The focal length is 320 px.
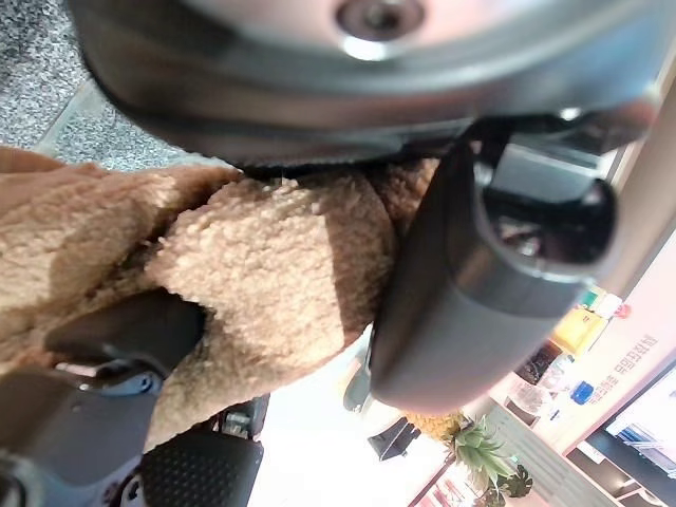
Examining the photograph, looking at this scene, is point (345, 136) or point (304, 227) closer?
point (345, 136)

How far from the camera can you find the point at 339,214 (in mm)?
84

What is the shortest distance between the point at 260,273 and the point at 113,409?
4.2 centimetres

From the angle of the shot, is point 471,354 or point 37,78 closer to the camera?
point 471,354

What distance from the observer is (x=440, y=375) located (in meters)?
0.083

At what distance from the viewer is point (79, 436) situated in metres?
0.060

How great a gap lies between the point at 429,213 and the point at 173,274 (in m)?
0.068

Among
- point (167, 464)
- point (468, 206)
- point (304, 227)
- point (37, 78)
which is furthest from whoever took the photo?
point (37, 78)

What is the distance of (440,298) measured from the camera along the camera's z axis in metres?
0.064

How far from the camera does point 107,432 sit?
6.6cm

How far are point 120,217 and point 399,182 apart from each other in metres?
0.074

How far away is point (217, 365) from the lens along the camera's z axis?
0.093 meters

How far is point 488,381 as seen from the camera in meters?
0.084

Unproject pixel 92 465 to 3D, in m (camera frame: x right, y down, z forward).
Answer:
(-0.052, 0.038, 0.062)

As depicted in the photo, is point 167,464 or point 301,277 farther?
point 167,464

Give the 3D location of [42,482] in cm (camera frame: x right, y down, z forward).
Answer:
(-5.3, 3.6, 5.3)

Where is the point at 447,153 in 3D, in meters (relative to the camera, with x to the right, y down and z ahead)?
(0.018, -0.023, 0.063)

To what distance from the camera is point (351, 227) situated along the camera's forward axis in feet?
0.280

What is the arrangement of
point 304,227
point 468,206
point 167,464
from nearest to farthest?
point 468,206 < point 304,227 < point 167,464

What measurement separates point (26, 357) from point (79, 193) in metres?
0.042

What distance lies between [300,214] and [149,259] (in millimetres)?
43

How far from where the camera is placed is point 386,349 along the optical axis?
0.087 metres
